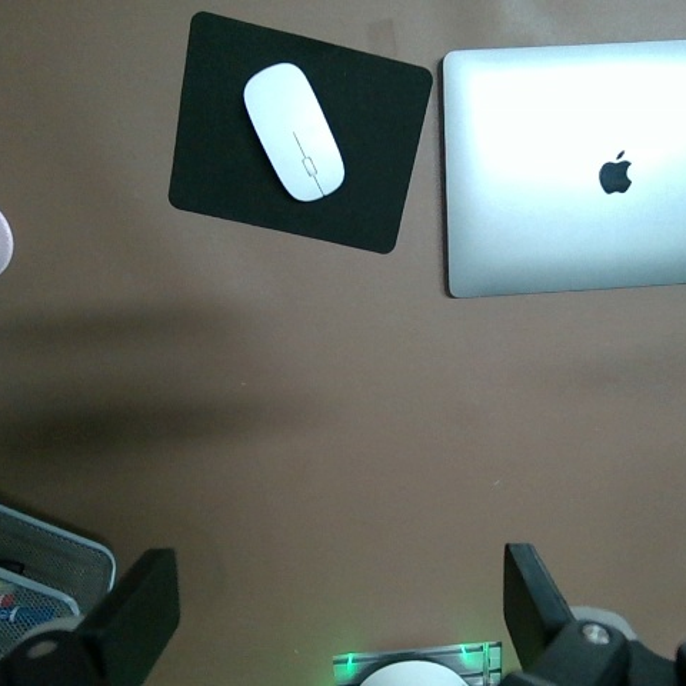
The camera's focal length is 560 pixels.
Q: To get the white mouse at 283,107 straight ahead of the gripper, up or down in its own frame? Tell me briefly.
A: The gripper should go up.
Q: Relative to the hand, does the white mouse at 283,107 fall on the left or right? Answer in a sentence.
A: With the gripper as reference, the white mouse at 283,107 sits to the left.
